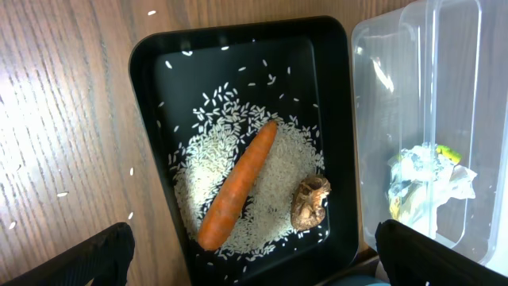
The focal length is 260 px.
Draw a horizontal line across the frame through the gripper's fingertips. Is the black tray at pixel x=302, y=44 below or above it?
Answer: above
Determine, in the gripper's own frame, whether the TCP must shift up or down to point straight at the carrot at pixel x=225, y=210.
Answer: down
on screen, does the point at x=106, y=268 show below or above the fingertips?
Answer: below
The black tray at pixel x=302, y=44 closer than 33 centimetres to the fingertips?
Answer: yes
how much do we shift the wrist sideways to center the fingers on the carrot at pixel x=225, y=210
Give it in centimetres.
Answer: left 2.7 centimetres
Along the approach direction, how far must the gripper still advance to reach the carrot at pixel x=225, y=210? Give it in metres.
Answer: about 0.112 metres
